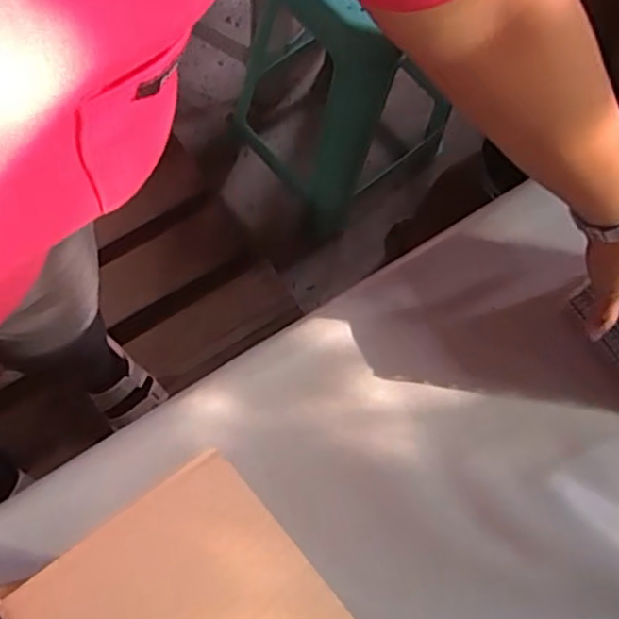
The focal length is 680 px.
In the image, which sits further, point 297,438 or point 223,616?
point 297,438

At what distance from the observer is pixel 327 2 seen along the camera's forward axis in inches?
42.33

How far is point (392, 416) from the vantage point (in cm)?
65.4

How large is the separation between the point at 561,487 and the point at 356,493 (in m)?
0.19

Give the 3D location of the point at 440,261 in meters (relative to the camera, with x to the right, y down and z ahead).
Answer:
(0.133, -0.050, 0.719)

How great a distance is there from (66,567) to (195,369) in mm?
952

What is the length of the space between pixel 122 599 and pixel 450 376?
0.42 m

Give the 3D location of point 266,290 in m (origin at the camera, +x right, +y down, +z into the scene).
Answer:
(-0.091, -0.040, 1.368)

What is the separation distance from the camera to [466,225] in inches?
28.89

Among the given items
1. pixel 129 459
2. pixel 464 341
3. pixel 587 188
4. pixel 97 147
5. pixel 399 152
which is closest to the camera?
pixel 97 147

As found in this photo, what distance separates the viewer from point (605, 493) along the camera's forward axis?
0.65 m

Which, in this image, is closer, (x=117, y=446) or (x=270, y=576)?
(x=270, y=576)

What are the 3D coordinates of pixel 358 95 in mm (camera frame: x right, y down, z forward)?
(78, -365, 1162)

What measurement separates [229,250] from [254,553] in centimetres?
111.7

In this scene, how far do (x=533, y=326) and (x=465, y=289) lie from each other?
0.07 metres

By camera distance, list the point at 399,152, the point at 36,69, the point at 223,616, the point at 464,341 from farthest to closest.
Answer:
1. the point at 399,152
2. the point at 464,341
3. the point at 223,616
4. the point at 36,69

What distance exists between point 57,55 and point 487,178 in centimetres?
103.9

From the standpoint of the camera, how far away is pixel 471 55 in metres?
0.39

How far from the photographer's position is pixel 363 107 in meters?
1.17

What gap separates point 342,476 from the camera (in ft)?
2.07

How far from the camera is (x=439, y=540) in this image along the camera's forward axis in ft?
2.03

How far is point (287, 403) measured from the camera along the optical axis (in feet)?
2.11

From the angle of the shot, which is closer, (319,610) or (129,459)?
(319,610)
